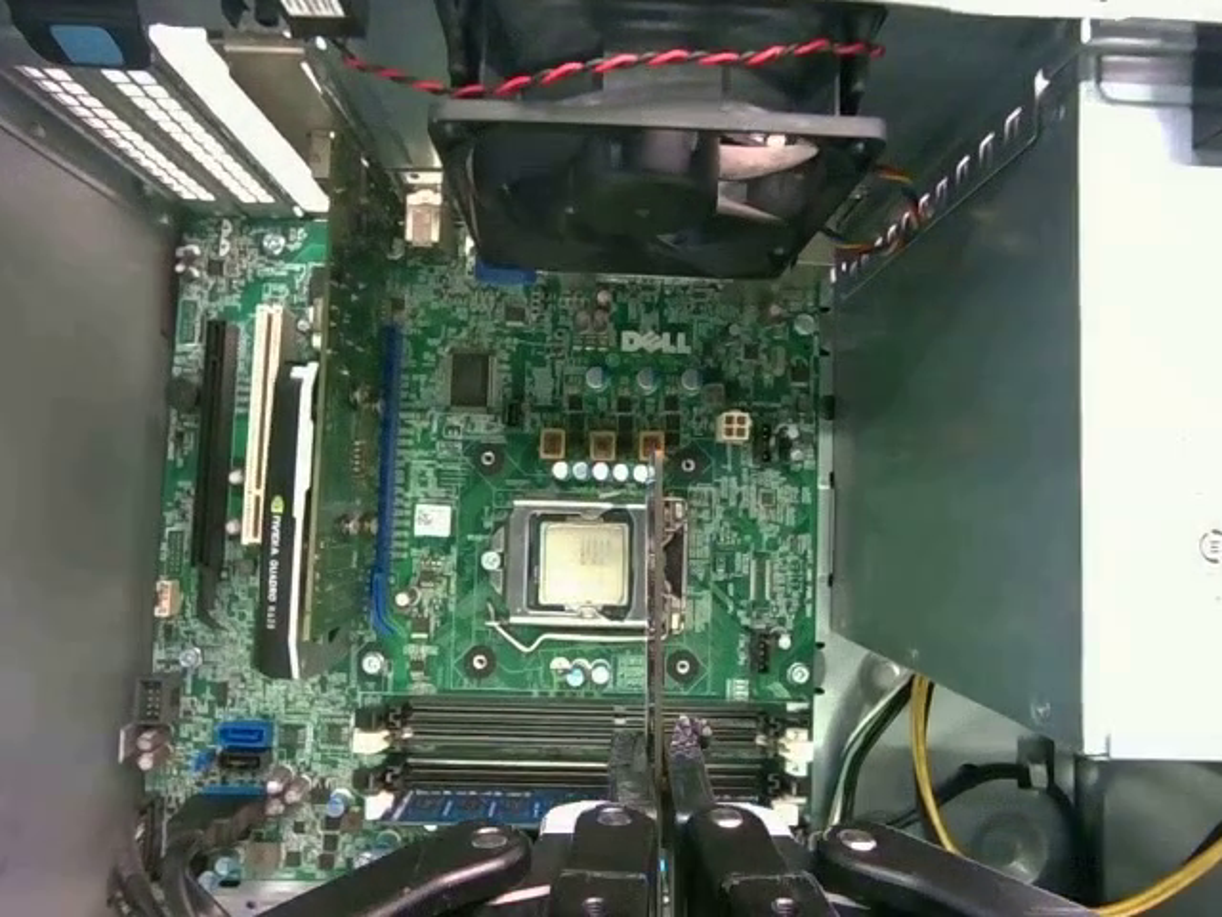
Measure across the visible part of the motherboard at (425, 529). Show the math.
Actual size ≈ 24.5 cm
Edge pixels: (162, 500), (813, 573)
Size in the image = √((813 - 162)² + (573 - 500)²) = 655 px
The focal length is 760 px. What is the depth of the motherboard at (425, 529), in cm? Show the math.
Distance from the camera = focal length · actual size / size in the image = 760 · 24.5 / 655 = 28.4 cm
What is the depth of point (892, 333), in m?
0.245
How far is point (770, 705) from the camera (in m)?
0.281
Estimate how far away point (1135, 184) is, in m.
0.151
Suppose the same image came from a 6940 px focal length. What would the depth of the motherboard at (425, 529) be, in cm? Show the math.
Distance from the camera = focal length · actual size / size in the image = 6940 · 24.5 / 655 = 259.6 cm
